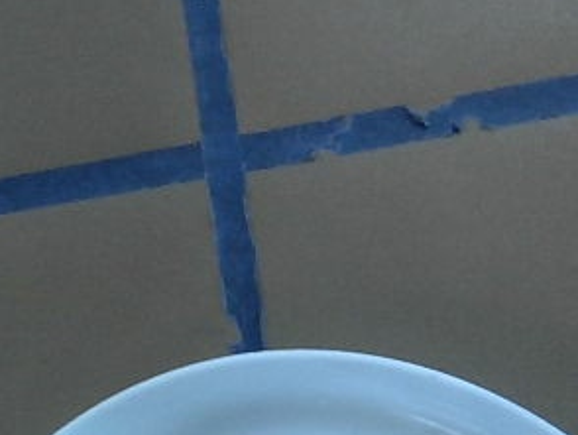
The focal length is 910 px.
Question: please estimate depth for point (x=286, y=140)
Give it in meters. Roughly is fine. Just the number.
Answer: 0.23

Question: Depth estimate for point (x=270, y=274), please. Give it in meters. Roughly is fine. Just the number.
Answer: 0.22

Question: Can you estimate how far point (x=577, y=341) is from point (x=286, y=140)? Give it in meters. Roughly is fine. Just the number.
Answer: 0.08

Question: Check whether the distance from the camera to point (x=12, y=292) exceeds 0.4 meters. (Y/N)
Answer: N

Question: Distance of point (x=122, y=215) from the lens? Give it in meters. Roughly is fine. Just the number.
Answer: 0.23

Question: Estimate the distance between the camera and point (x=577, y=341). Give it in meters. Roughly is fine. Just the number.
Answer: 0.21

Question: What's the depth to point (x=506, y=138)? Give it in meters. Roughly is fine. Just the number.
Answer: 0.22

